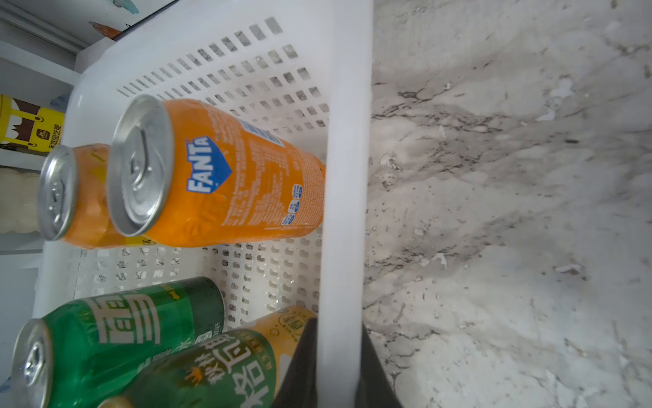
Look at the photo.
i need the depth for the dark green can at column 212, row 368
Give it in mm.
106 mm
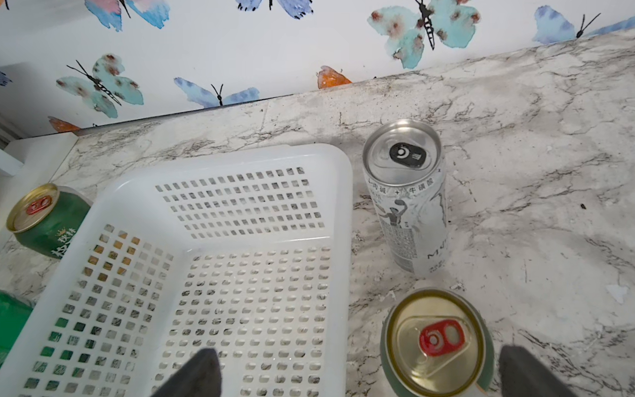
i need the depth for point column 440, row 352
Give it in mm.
178 mm
